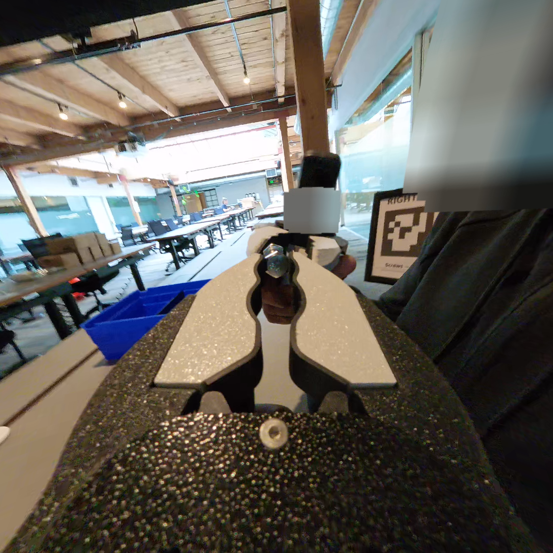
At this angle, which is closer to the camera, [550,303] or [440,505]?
[440,505]

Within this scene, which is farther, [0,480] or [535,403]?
[0,480]

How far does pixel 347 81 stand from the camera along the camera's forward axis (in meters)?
4.38

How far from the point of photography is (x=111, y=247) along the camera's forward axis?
2745mm

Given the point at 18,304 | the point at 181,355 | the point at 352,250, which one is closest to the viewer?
the point at 181,355

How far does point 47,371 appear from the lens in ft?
1.78

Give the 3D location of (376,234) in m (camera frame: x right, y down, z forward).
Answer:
(0.346, -0.147, 0.807)

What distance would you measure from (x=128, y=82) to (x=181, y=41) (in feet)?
3.52

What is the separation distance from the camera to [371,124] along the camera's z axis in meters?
3.67

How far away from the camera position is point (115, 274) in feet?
9.07

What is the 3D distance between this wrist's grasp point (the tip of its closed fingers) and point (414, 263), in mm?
340

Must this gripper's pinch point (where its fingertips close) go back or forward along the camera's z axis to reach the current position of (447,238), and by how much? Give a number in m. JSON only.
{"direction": "forward", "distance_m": 0.188}

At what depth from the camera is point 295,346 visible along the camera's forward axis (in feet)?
0.24

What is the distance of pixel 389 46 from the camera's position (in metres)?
2.77

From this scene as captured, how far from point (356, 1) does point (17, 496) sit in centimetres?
521.1

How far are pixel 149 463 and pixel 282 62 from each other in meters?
5.26

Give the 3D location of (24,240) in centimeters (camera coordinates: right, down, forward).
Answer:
(-256.5, -36.4, 235.7)

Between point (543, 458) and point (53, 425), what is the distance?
24.15 inches

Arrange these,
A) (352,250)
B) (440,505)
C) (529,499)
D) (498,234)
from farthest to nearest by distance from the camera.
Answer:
(352,250) → (498,234) → (529,499) → (440,505)

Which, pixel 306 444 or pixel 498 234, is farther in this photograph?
pixel 498 234

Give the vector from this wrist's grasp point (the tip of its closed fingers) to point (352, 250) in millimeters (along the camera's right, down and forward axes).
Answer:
(1351, -458, 3970)

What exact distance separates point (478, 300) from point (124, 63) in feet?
18.00

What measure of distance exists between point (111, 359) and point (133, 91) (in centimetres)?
595.9

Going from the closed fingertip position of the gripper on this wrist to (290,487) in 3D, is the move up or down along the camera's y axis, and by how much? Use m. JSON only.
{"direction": "down", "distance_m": 0.048}

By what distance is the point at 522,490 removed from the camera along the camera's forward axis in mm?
167

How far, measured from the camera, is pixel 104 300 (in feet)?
11.04

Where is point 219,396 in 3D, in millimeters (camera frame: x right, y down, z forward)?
(-15, 31, 60)
